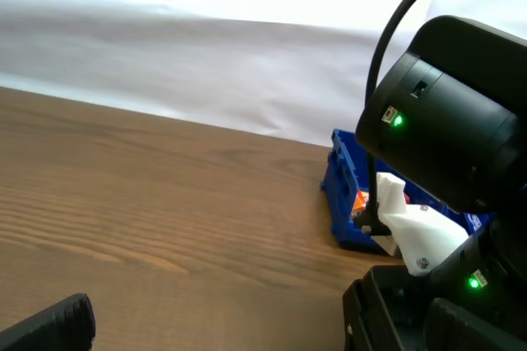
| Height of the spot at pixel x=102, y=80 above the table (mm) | 44 |
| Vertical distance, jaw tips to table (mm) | 166 |
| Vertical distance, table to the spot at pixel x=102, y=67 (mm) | 66 |
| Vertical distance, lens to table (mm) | 248 |
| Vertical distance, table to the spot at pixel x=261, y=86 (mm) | 90 |
